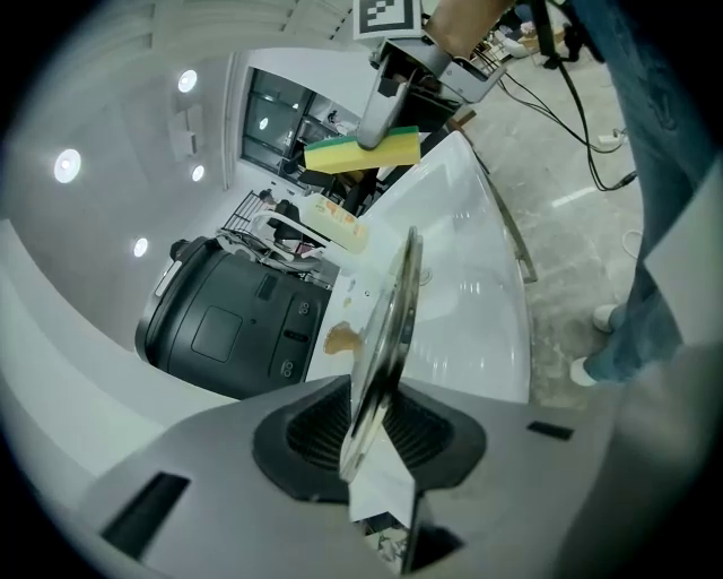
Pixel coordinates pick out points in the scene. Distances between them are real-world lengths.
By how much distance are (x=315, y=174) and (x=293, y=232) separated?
614 mm

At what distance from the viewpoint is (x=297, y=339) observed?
566 mm

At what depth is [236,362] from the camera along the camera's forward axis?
0.429m

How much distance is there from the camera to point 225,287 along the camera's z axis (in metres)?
0.492

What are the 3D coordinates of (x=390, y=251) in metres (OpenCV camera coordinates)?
(0.087, -0.117, 0.529)

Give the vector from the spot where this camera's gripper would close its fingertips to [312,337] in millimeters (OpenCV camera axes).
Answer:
(-194, 128, 490)

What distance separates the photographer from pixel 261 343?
49.3 centimetres

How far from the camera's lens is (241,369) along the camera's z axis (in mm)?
431

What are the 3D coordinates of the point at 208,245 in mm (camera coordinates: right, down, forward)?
(-582, -161, 501)

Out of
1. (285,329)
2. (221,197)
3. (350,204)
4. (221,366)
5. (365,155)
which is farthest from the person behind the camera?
(221,197)

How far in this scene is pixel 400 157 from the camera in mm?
157

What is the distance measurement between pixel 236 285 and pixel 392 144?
24.42 inches

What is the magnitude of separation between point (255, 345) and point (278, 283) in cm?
24.9

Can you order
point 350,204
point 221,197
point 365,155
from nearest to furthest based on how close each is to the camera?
1. point 365,155
2. point 350,204
3. point 221,197

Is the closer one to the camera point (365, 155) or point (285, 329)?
point (365, 155)

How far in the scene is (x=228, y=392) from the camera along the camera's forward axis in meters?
0.392

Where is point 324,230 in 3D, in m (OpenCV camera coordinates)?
(-0.114, -0.175, 0.488)

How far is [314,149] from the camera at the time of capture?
0.176m

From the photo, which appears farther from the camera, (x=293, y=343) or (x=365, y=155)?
(x=293, y=343)

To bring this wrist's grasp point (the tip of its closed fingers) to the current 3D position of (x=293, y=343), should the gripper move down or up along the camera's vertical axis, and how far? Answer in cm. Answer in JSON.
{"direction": "down", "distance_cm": 13.7}

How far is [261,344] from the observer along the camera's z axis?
49.2cm

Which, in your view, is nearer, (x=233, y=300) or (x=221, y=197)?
(x=233, y=300)

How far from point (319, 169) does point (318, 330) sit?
55.0 centimetres

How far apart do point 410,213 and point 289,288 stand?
51.8 centimetres

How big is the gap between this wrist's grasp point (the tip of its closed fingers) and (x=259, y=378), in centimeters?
52.9

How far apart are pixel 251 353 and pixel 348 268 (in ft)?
1.356
